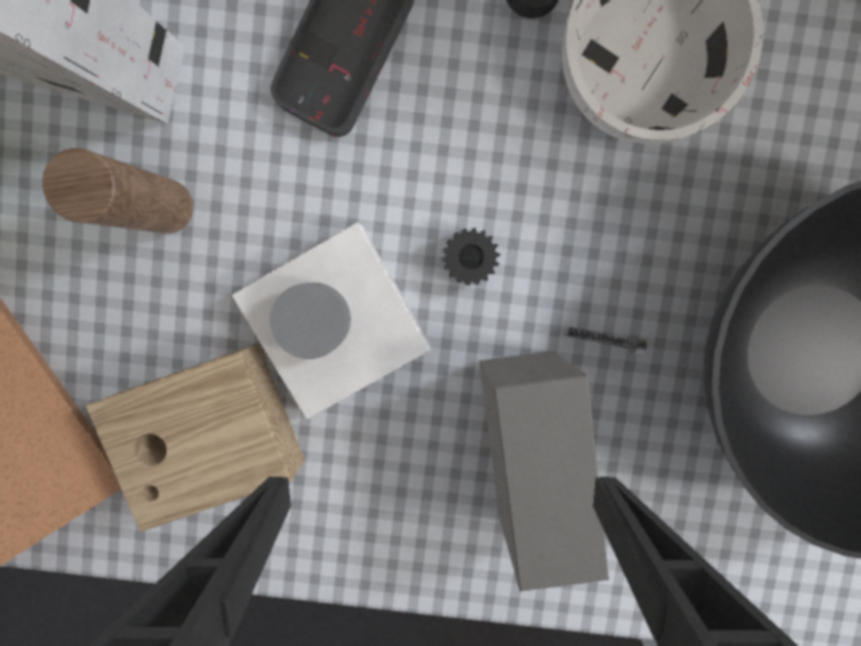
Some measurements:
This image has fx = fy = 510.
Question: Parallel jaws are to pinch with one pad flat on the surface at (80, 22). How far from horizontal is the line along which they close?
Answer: 0°

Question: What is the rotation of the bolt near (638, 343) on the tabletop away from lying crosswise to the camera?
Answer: 12°

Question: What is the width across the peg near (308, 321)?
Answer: 39mm

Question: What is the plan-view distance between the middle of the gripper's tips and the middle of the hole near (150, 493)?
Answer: 169mm

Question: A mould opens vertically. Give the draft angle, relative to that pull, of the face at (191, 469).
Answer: 90°

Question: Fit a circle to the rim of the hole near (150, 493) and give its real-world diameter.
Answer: 9mm

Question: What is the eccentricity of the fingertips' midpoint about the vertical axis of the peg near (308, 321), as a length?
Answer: 69mm

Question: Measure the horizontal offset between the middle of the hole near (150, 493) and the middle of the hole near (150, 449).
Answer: 24mm

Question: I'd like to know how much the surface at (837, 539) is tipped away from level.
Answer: 74°

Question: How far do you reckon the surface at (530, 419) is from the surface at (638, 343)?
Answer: 96mm

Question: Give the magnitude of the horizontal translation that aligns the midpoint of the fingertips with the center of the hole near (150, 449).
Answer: 159mm

